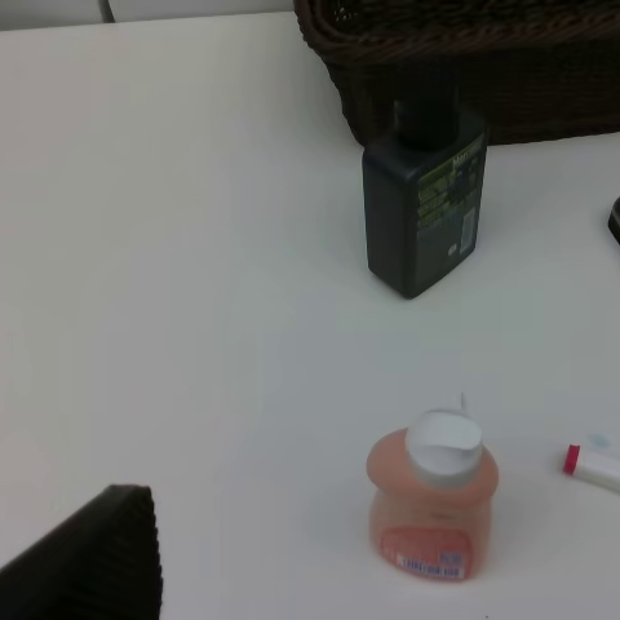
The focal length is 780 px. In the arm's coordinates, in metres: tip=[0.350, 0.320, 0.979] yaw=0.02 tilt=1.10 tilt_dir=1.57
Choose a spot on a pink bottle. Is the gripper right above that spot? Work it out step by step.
Pink bottle: pixel (433, 505)
Going straight down, the gripper lands: below the image
Error right in the image ≈ 0.024 m
Error up in the image ≈ 0.082 m
Image right, in the arm's axes = (cos(yaw), sin(yaw)) = (cos(0.02), sin(0.02)) = (1.000, 0.020)
Image up, in the arm's axes = (-sin(yaw), cos(yaw)) = (-0.020, 1.000)
Move = error right · image right + error up · image up = 0.024 · (1.000, 0.020) + 0.082 · (-0.020, 1.000) = (0.022, 0.082) m
Goal = tip + move = (0.350, 0.320) + (0.022, 0.082) = (0.372, 0.402) m
Length of the move = √(0.022² + 0.082²) = 0.085 m
Lined up (within 0.02 m)? 0.085 ≥ 0.02, so no
